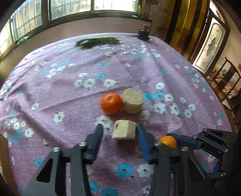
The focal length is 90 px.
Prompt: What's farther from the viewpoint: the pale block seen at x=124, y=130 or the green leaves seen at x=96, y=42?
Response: The green leaves sits farther back.

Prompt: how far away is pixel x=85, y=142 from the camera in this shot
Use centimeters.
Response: About 8.0 cm from the camera.

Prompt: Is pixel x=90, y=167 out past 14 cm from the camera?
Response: No

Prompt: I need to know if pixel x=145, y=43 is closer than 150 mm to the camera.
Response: No

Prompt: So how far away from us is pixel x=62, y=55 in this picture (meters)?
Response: 0.260 m from the camera.

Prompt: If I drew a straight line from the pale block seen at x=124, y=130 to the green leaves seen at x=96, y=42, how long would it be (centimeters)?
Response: Close to 35.5 cm.

